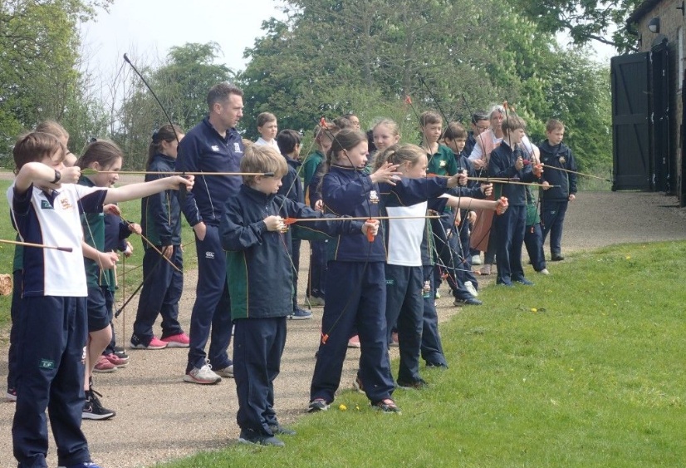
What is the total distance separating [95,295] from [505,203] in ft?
12.4

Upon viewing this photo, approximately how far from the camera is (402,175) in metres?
7.23

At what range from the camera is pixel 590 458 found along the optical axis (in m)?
5.90

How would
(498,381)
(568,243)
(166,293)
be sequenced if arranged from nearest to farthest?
(498,381)
(166,293)
(568,243)

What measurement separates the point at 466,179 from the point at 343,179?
89 centimetres

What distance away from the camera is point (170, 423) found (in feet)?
21.9

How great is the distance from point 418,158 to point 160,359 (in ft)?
9.97

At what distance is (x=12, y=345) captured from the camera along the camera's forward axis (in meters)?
7.25

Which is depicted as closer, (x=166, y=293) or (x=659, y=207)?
(x=166, y=293)

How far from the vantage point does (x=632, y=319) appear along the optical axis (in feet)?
33.8

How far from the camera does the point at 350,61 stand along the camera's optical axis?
42.6 metres

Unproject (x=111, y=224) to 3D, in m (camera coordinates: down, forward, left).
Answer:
(-0.08, 8.16, 1.81)

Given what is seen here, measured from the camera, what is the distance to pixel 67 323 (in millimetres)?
5391

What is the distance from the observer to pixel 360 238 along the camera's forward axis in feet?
22.2

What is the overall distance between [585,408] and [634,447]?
87 cm

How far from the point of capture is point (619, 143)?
80.6 ft

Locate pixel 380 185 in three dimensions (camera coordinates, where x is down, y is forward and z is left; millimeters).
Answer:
(-332, 7184, -261)

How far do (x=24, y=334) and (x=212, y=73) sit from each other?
2421 inches

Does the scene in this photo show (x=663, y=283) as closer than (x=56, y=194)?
No

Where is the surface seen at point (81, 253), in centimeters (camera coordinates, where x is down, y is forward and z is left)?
(11, 553, 139)

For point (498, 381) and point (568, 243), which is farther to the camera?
point (568, 243)

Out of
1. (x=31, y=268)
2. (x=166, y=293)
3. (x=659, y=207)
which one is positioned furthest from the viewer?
(x=659, y=207)

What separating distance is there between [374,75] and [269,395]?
37.9 meters
